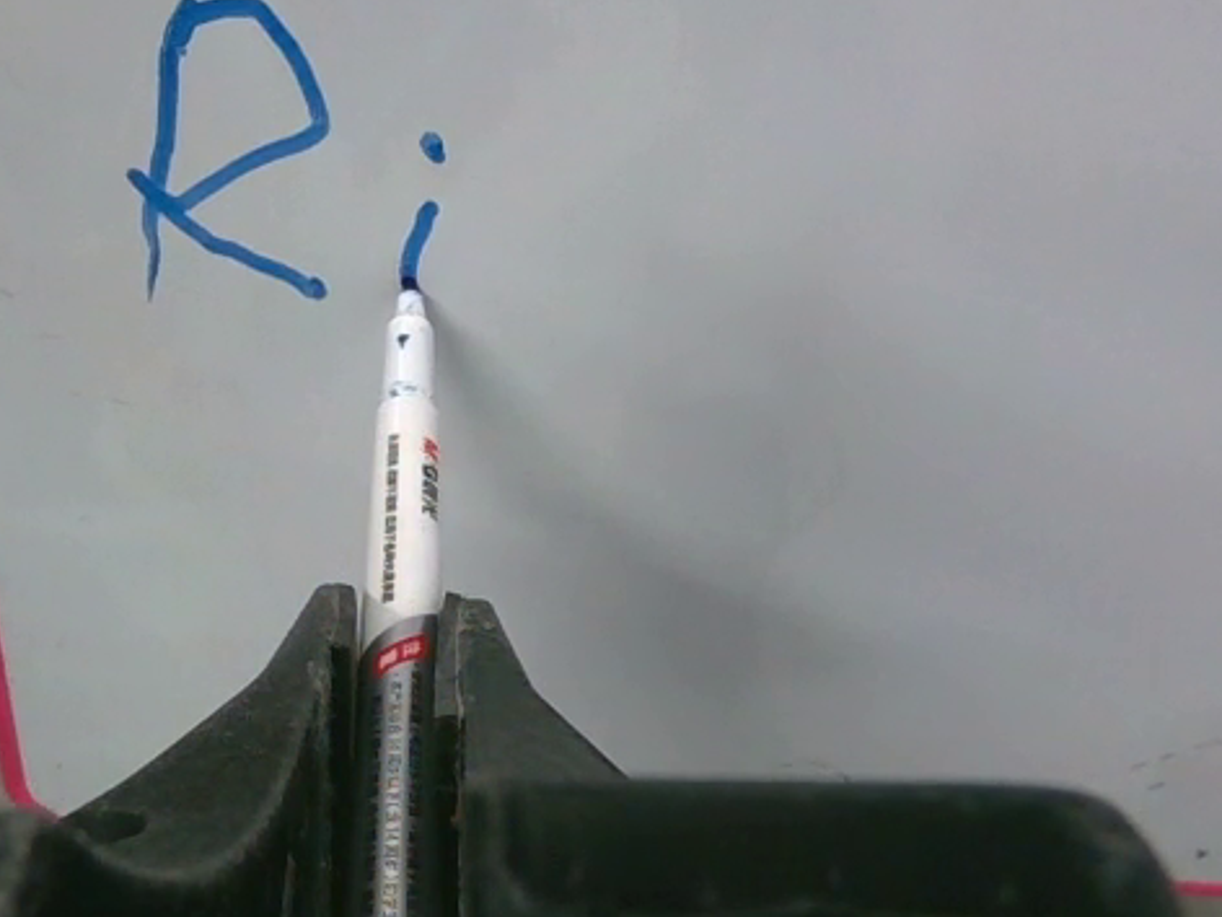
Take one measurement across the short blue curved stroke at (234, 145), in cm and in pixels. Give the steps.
Physical size ≈ 2.6 cm
Edge pixels: (154, 144), (314, 146)
Size in pixels = √((314 - 154)² + (146 - 144)²) = 160 px
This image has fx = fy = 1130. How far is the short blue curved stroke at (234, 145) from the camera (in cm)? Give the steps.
Distance = focal length · physical size / size in pixels = 1130 · 2.6 / 160 = 18.4 cm
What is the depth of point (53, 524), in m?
0.232
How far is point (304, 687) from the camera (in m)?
0.112
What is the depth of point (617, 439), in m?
0.221
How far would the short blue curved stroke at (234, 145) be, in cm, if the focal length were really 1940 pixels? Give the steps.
Distance = focal length · physical size / size in pixels = 1940 · 2.6 / 160 = 31.5 cm
